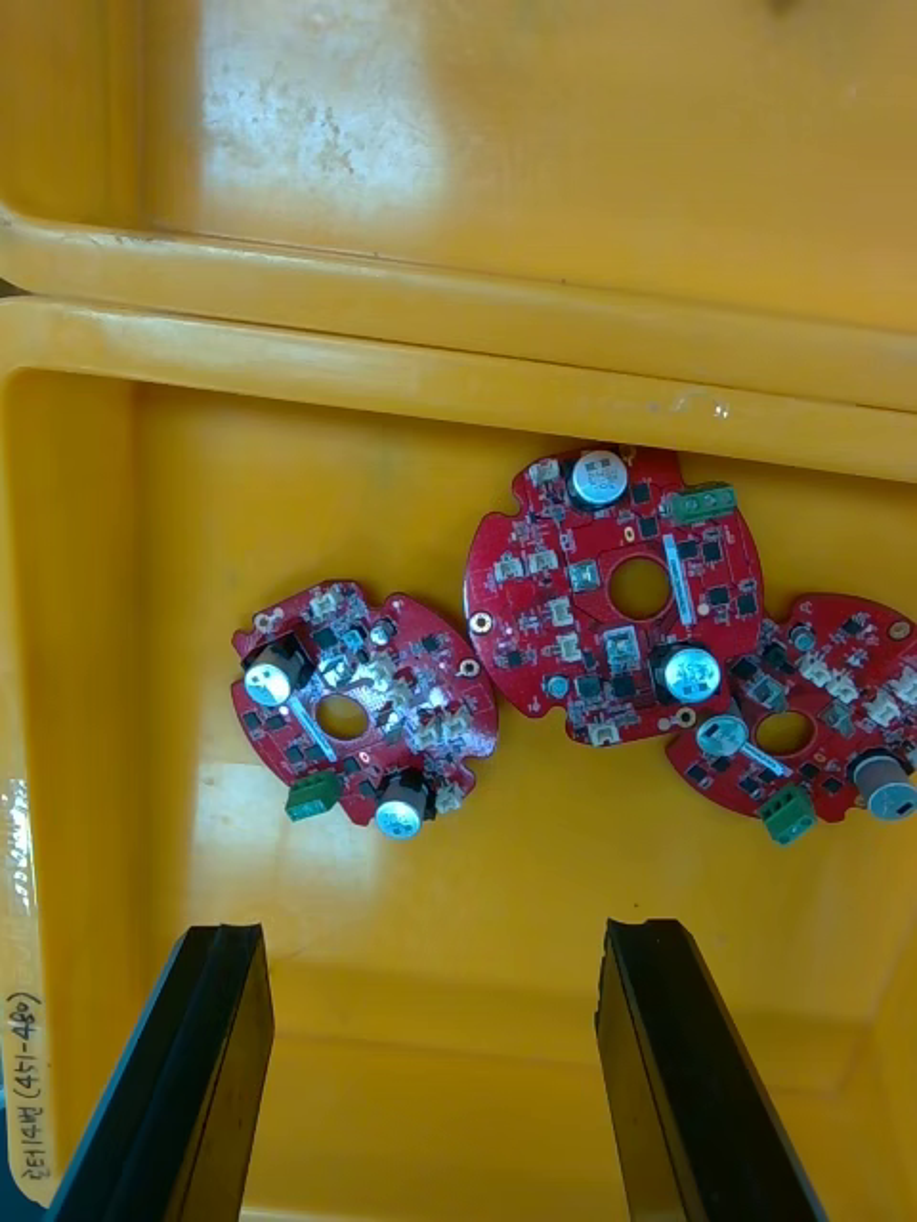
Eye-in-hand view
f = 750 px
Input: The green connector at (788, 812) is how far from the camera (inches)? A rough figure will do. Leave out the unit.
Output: 10
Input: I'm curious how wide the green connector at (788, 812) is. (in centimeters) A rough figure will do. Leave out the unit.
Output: 2
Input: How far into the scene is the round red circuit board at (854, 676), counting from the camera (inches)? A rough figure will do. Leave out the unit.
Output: 9
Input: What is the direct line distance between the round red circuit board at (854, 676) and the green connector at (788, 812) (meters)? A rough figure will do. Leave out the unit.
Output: 0.05
